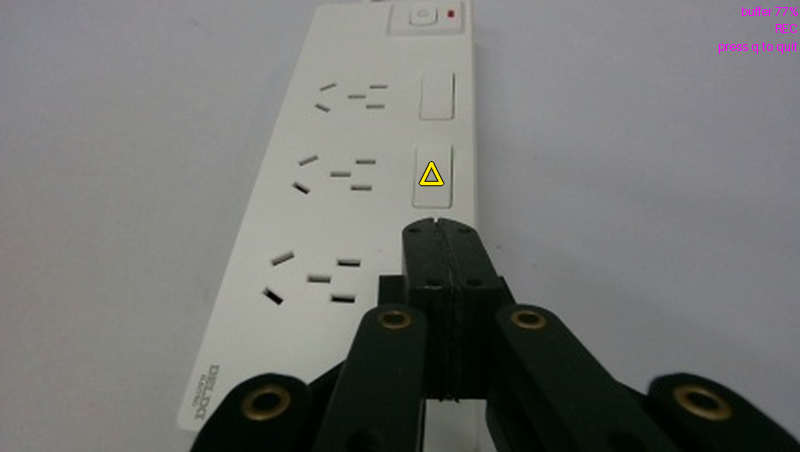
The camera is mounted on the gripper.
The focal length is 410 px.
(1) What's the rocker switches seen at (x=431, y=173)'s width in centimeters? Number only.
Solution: 1.4
